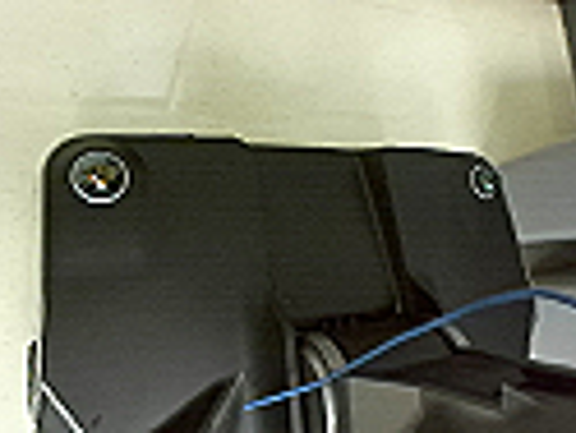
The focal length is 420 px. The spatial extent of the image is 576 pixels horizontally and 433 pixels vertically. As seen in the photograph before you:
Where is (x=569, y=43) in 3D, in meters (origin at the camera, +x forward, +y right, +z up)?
(1.254, 0.865, 0.533)

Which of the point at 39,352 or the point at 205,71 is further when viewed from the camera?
the point at 205,71

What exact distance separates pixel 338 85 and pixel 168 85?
0.37 m

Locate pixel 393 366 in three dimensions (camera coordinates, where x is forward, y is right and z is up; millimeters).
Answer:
(377, 97, -136)

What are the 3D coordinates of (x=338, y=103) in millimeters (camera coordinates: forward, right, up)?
(922, 113, 250)

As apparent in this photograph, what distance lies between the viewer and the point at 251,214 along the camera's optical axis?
0.48 metres

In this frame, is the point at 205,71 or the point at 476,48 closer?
the point at 205,71

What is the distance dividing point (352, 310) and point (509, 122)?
88.1 cm

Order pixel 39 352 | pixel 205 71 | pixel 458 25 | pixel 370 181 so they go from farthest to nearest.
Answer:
1. pixel 458 25
2. pixel 205 71
3. pixel 370 181
4. pixel 39 352

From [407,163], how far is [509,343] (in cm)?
29.8

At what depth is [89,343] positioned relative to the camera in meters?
0.41

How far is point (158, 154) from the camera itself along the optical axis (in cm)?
46.5

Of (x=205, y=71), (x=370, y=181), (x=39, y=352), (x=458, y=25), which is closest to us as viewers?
(x=39, y=352)

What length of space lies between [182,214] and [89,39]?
47.2 centimetres

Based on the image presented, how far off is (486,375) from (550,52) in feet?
4.28

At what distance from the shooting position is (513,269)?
0.63 m

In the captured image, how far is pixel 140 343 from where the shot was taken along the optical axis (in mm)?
419

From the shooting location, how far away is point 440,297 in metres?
0.55

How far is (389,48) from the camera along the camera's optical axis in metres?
1.00

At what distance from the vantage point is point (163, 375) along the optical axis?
0.42 meters

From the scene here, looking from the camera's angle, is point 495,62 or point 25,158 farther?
point 495,62

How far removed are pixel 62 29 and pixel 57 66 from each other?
68 millimetres

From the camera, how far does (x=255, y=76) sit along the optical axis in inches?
33.60
